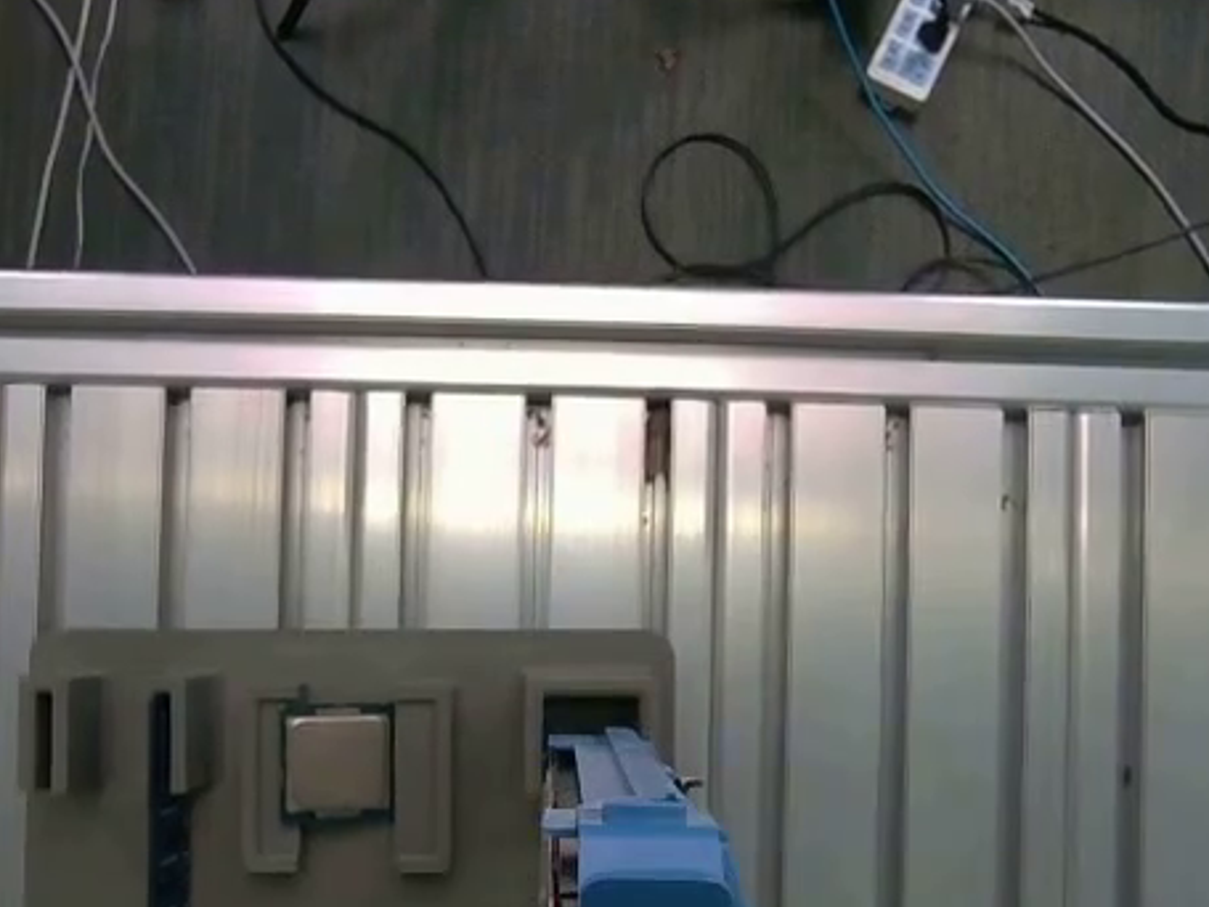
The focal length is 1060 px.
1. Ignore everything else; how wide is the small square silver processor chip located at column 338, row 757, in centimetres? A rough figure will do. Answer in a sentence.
A gripper closing on the small square silver processor chip located at column 338, row 757 needs an opening of about 3cm.
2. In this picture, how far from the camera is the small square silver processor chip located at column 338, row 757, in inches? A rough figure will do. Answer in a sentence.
Relative to the camera, the small square silver processor chip located at column 338, row 757 sits at a depth of 13in.
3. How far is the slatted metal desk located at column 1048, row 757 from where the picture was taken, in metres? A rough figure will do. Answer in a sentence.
In this image, the depth of the slatted metal desk located at column 1048, row 757 is roughly 0.35m.
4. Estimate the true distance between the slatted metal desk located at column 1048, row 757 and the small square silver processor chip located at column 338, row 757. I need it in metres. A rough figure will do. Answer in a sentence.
The distance of the slatted metal desk located at column 1048, row 757 from the small square silver processor chip located at column 338, row 757 is about 0.23m.
